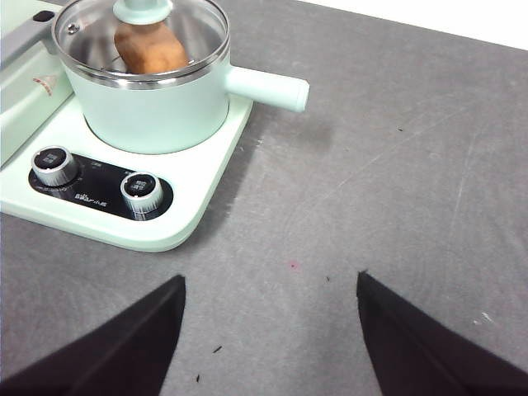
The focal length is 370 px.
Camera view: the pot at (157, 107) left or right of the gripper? left
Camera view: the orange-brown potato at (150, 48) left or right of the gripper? left
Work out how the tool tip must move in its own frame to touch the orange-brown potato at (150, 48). left 11.1 cm; up 7.5 cm; forward 26.6 cm
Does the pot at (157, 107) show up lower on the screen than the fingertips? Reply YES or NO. NO
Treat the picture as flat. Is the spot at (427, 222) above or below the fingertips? above
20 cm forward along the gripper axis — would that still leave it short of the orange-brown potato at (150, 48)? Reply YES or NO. YES
